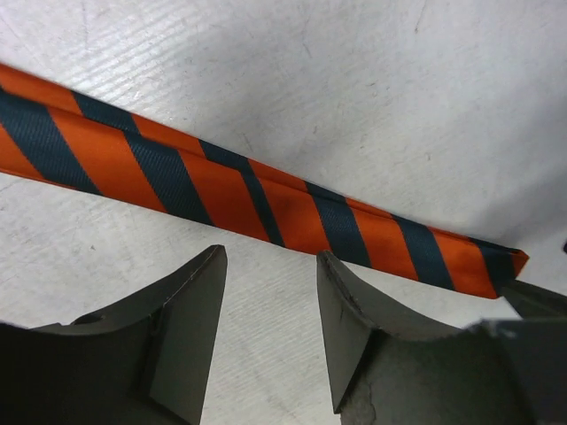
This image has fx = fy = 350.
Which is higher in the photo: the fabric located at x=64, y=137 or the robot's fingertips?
the fabric located at x=64, y=137

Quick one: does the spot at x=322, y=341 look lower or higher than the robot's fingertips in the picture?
lower

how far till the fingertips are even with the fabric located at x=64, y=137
roughly 40 mm

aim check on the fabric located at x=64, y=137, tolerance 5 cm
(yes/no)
no

